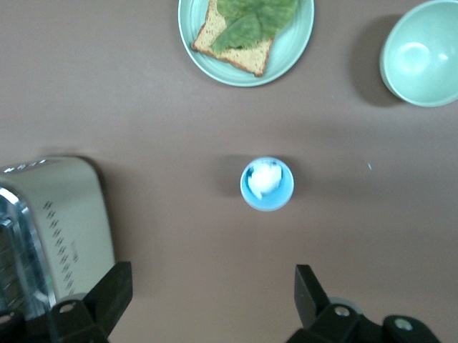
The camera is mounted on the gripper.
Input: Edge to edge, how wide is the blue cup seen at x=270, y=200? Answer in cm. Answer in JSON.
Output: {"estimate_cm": 7.9}
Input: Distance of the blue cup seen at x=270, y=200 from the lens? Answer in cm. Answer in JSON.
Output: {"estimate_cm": 43.6}
